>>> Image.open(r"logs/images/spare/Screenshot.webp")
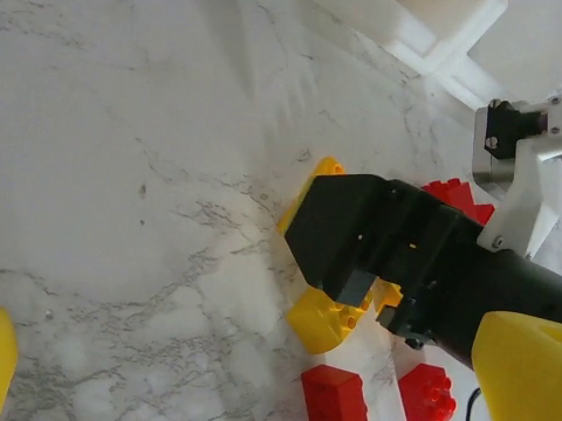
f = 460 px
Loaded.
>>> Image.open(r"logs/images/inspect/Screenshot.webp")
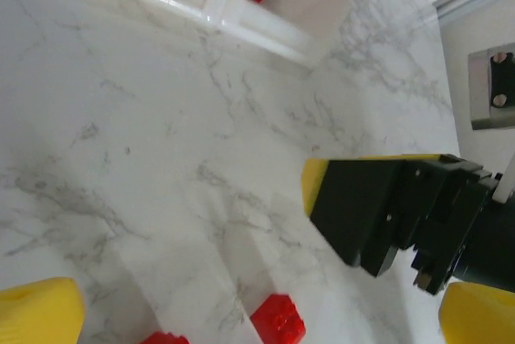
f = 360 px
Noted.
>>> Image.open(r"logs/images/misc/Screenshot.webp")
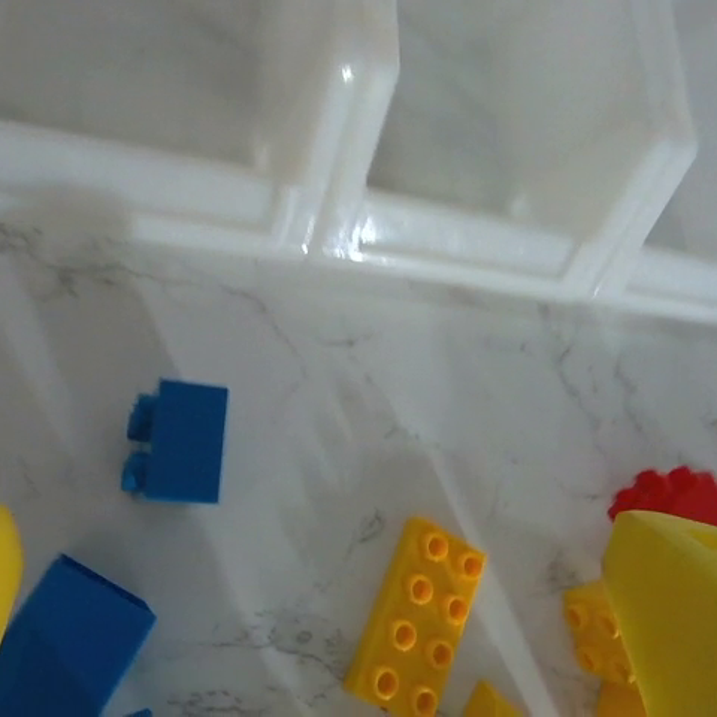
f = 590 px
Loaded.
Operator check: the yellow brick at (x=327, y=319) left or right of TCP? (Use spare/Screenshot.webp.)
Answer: Right
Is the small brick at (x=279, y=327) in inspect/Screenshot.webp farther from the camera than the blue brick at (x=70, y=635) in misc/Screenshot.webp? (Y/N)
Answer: Y
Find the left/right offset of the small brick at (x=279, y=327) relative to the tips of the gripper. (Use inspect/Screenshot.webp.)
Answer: 0.6 inches right
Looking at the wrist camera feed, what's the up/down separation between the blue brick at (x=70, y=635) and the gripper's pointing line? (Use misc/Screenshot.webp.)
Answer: 2.4 inches down
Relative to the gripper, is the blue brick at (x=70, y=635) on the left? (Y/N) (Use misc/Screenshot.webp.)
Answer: Y
